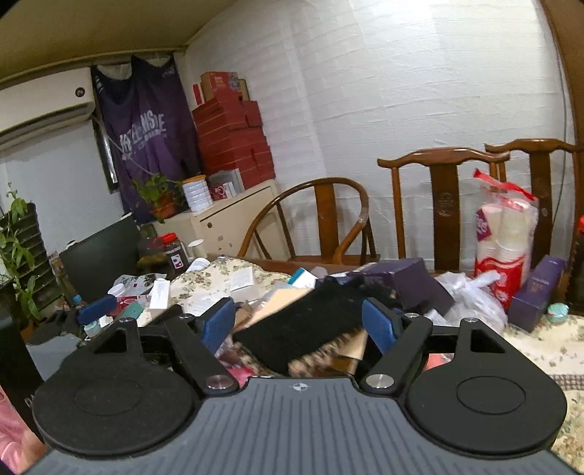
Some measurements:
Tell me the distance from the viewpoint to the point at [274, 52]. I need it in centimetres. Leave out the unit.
134.4
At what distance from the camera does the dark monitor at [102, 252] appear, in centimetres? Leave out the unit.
109.0
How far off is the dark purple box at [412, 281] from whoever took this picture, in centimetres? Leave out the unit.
34.6
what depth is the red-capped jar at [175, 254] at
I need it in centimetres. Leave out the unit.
88.6
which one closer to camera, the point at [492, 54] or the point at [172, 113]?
point at [492, 54]
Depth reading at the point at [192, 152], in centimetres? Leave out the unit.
167.7
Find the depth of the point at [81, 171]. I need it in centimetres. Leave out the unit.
125.7
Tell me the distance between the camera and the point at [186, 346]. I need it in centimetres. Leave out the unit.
7.2
